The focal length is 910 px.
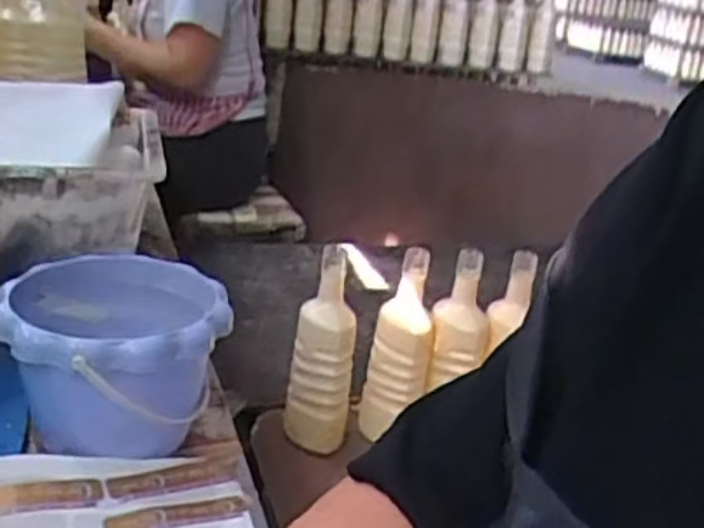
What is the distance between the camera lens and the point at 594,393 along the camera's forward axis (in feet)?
0.884

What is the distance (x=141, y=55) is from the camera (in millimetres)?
2400

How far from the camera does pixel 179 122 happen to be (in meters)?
2.174

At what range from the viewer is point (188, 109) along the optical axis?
222.7 centimetres

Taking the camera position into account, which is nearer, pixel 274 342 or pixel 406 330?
pixel 406 330

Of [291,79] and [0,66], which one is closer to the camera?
[0,66]

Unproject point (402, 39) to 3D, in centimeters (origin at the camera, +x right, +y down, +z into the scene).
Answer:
(15.6, -70.1, 286.0)

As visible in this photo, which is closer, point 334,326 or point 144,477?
point 144,477

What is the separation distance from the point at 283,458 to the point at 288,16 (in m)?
1.914

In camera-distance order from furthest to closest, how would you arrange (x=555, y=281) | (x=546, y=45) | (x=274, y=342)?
1. (x=546, y=45)
2. (x=274, y=342)
3. (x=555, y=281)

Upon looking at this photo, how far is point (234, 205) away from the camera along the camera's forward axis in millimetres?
2361

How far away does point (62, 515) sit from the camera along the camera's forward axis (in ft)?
1.827

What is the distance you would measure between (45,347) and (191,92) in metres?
1.743

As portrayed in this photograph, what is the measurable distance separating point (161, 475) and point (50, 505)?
0.253 ft

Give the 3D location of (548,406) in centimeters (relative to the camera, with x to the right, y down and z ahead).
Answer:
(6.0, 4.4, 28.3)

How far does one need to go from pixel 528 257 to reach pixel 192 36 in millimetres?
1414

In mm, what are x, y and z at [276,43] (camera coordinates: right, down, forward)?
(-232, -671, 2775)

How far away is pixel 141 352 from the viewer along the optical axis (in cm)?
56.3

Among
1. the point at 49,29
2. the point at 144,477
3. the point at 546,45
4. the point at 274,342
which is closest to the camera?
the point at 144,477

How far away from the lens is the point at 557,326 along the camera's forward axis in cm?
29.5

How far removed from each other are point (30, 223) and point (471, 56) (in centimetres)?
222.9

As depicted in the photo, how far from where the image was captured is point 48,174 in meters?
0.776

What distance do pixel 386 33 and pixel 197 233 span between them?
44.25 inches
